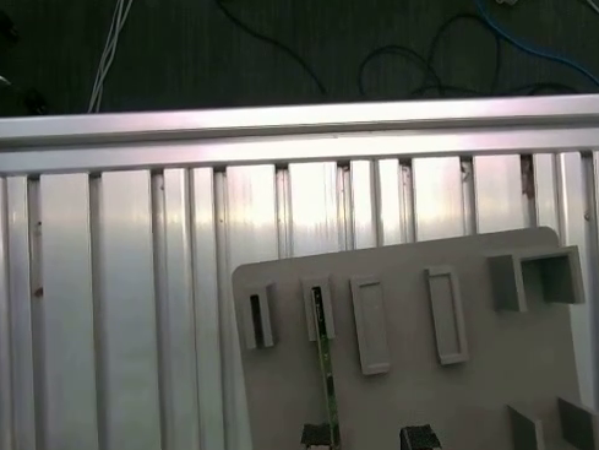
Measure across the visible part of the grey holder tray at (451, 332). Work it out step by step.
Actual size ≈ 20.5 cm
Edge pixels: (251, 414), (576, 372)
Apparent size = √((576 - 251)² + (414 - 372)²) = 328 px
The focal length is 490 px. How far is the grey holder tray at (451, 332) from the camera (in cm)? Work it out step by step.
Depth = focal length × actual size / apparent size = 490 × 20.5 / 328 = 30.6 cm
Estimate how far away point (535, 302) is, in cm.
30.5
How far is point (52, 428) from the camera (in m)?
0.303
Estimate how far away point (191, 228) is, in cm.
31.1
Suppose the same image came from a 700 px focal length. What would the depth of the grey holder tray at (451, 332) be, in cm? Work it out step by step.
Depth = focal length × actual size / apparent size = 700 × 20.5 / 328 = 43.8 cm
